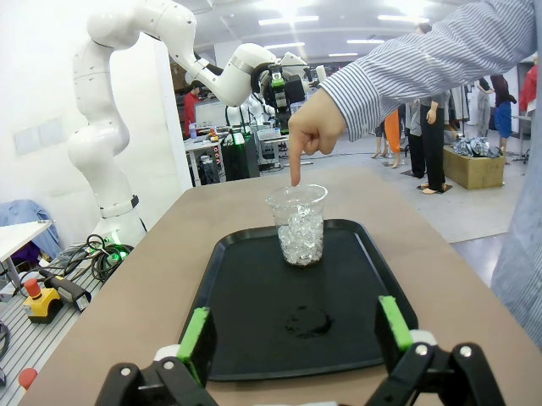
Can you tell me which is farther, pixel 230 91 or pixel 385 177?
pixel 385 177

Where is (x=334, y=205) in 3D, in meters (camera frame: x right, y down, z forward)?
(0.146, -0.016, 0.649)

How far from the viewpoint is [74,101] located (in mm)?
1739

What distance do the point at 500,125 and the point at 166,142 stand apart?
168.88 inches

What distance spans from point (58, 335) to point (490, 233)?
2.718 meters

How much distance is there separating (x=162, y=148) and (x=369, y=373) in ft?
6.049

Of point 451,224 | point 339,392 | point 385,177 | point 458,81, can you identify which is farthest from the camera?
point 385,177

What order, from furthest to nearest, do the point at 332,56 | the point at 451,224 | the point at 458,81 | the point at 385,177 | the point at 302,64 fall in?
the point at 332,56 → the point at 385,177 → the point at 451,224 → the point at 302,64 → the point at 458,81

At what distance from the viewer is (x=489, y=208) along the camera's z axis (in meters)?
2.402

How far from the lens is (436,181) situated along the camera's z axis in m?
2.877

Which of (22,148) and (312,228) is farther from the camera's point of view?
(22,148)

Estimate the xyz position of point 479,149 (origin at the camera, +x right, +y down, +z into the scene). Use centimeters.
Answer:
(239.7, -71.2, 283.3)

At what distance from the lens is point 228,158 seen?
10.559ft

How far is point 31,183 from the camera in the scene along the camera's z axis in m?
1.974

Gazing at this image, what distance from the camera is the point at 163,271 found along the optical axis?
49.6 cm

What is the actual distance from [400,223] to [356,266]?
0.525 feet

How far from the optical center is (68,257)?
86.6cm

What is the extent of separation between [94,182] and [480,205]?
3.097 metres

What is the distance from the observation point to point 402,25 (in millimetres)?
4587

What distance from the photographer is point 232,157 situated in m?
3.216

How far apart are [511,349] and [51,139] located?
8.298 ft

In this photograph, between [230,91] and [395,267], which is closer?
[395,267]

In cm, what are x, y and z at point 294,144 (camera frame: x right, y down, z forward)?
(3.8, -9.3, 40.9)
